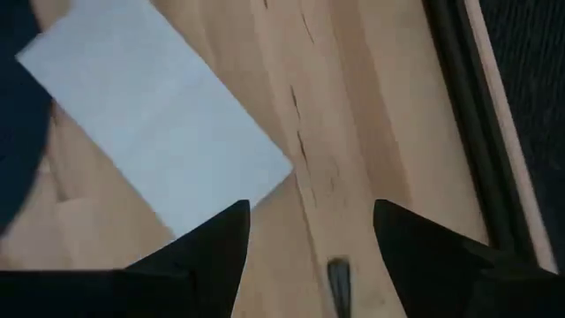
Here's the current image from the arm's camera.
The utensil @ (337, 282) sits 16.0 cm from the gripper's fingertips.
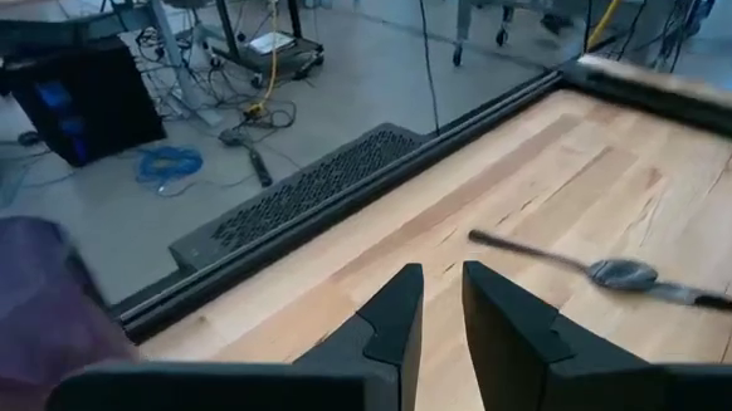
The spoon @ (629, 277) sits 33.1 cm from the gripper's fingertips.
